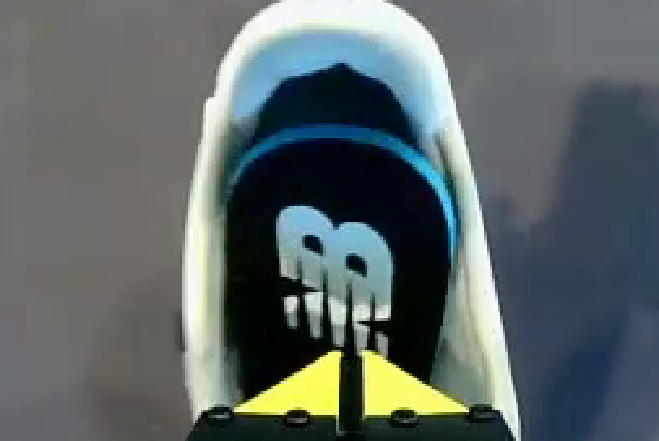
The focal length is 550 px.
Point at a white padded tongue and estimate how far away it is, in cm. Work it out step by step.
Pixel: (313, 32)
Edge pixels: (228, 51), (443, 71)
Span in the image = √((443 − 228)² + (71 − 51)²) = 216 px
Real span ≈ 4.3 cm
Distance = focal length × real span ÷ span in the image = 550 × 4.3 ÷ 216 = 10.9 cm
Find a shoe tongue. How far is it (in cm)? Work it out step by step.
Pixel: (332, 97)
Edge pixels: (268, 102), (400, 106)
Span in the image = √((400 − 268)² + (106 − 102)²) = 132 px
Real span ≈ 2.8 cm
Distance = focal length × real span ÷ span in the image = 550 × 2.8 ÷ 132 = 11.7 cm
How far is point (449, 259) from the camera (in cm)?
12.4
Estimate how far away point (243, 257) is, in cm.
13.0
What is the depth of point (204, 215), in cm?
12.5
